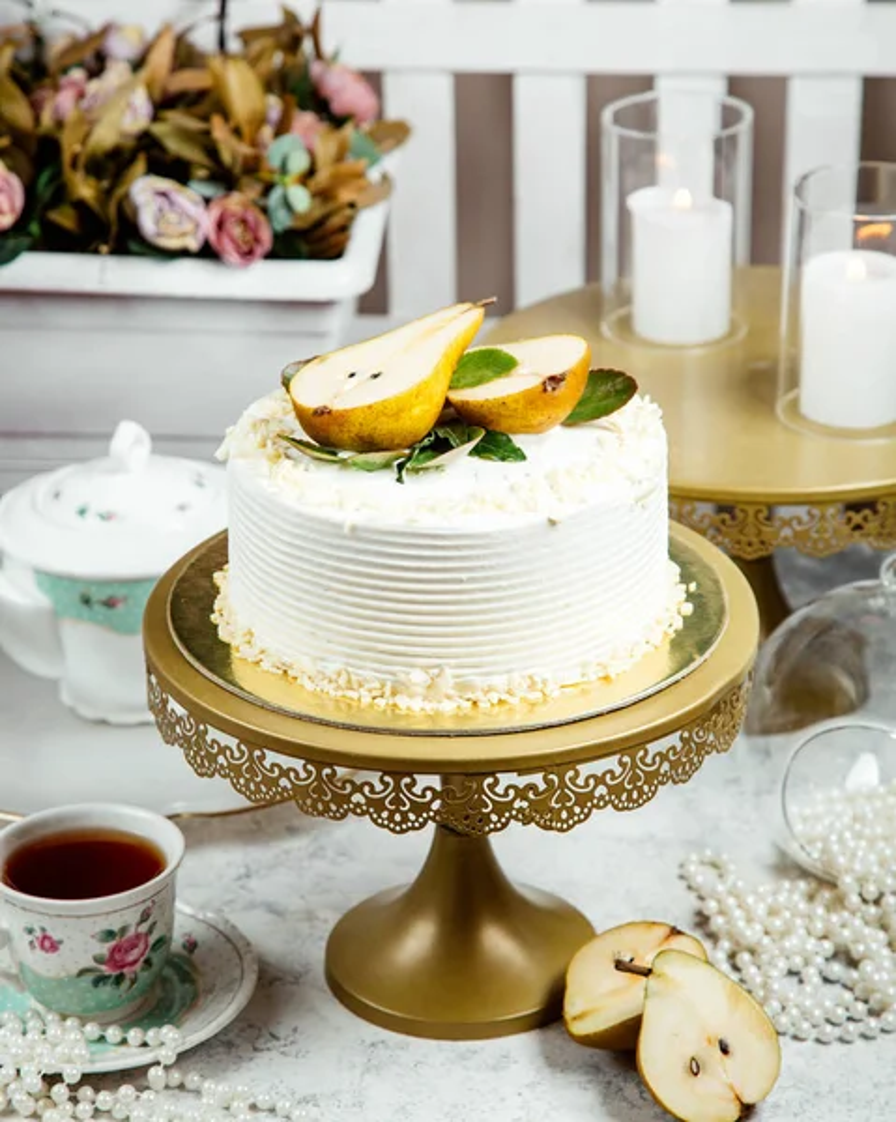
**Question:** Is the white pillar candle at [679, 266] nearer the camera than the sliced pear on cake at [384, 384], or is it the reverse? Reply in plain English.
**Answer:** I'd say the sliced pear on cake.

**Question:** what is distance of the surface at [670, 906] to the camera
Reply in plain English.
**Answer:** Approximately 163 cm.

**Question:** Estimate depth: the surface at [401, 483]. Reply in plain English.
**Answer:** 138 cm or so.

**Question:** distance the glass hurricane candle holder at [674, 215] and the white pillar candle at [679, 266]
Reply in plain English.
**Answer:** Best guess: 3 cm.

**Question:** Is the glass hurricane candle holder at [674, 215] less than 400 cm from the camera? (yes/no)
**Answer:** yes

